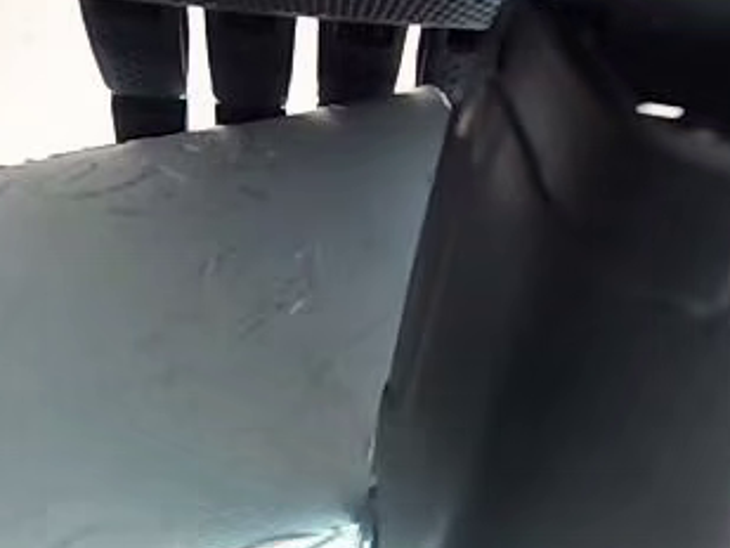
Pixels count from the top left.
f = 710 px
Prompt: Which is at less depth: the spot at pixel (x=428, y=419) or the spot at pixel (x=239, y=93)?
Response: Between the spot at pixel (x=428, y=419) and the spot at pixel (x=239, y=93), the one that comes first in depth is the spot at pixel (x=428, y=419).

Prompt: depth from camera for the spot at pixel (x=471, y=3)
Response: Measured from the camera, the spot at pixel (x=471, y=3) is 8.4 cm away.

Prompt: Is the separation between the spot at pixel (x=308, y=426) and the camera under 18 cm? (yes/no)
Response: yes

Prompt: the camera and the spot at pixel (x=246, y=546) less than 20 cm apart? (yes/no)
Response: yes

